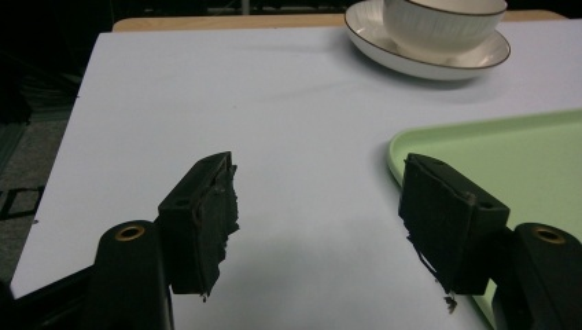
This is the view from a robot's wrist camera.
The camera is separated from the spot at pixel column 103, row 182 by 19 cm.
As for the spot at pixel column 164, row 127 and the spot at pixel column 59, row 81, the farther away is the spot at pixel column 59, row 81.
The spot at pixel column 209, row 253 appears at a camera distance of 8 cm.
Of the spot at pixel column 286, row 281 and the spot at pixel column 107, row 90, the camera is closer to the spot at pixel column 286, row 281.
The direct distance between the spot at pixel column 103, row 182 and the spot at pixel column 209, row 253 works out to 15 cm.
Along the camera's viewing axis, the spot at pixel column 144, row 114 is 24 cm out.
